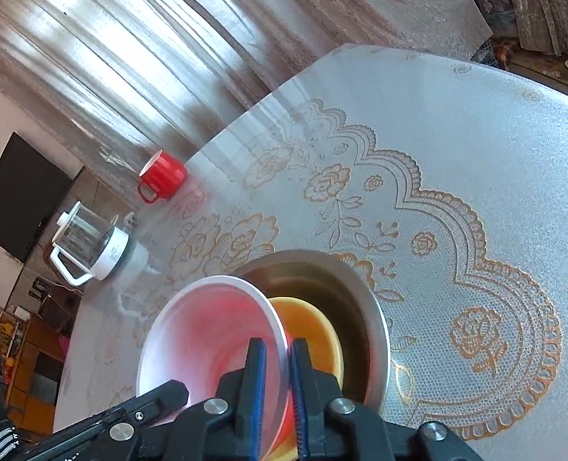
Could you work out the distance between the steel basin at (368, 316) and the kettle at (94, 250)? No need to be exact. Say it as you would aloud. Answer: sixty-six centimetres
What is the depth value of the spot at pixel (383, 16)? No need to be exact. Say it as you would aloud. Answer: one hundred nineteen centimetres
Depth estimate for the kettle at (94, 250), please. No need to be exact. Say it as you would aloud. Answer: sixty centimetres
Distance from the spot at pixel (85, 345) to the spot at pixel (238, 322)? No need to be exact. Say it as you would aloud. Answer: fifty-four centimetres
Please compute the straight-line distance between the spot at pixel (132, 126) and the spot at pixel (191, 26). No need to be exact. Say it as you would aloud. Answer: sixty-nine centimetres
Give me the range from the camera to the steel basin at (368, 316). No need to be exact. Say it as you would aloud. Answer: fourteen centimetres
